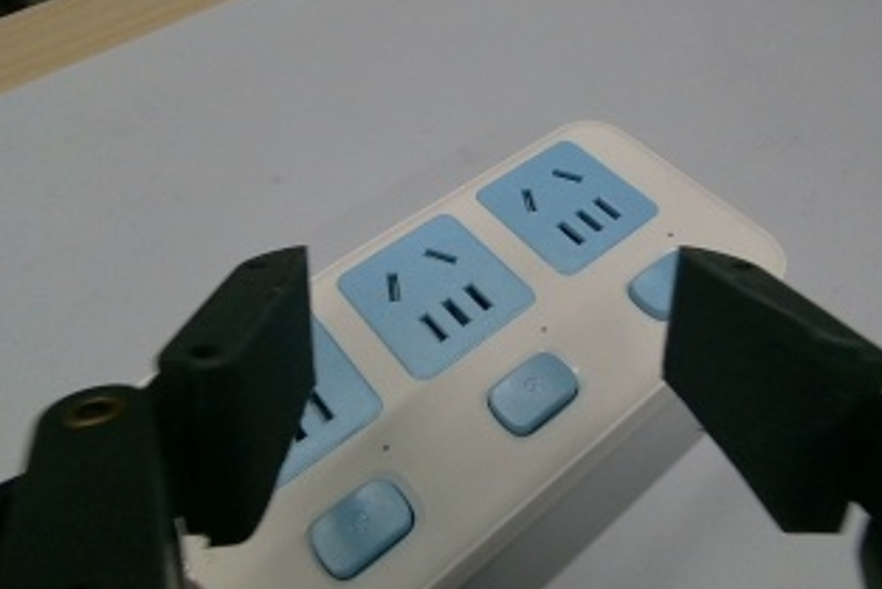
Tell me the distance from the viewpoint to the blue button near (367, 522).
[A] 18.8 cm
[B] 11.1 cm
[B]
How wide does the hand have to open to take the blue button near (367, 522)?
1.2 cm
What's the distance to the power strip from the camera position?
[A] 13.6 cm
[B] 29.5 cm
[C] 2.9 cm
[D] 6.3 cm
[A]
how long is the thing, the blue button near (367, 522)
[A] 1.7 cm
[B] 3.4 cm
[A]
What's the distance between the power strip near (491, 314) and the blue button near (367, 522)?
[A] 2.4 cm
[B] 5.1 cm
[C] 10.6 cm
[B]
